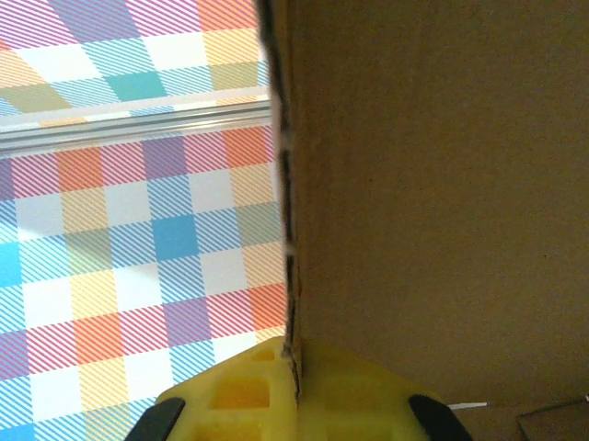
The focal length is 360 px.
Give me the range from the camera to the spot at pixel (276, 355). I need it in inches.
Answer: 3in.
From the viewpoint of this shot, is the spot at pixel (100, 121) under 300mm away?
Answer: No.
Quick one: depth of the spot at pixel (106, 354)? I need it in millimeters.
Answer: 707mm.
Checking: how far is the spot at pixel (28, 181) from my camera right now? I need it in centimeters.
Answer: 74cm.
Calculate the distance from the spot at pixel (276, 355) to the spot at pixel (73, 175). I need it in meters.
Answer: 0.82m.
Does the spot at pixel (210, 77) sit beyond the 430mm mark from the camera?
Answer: Yes.
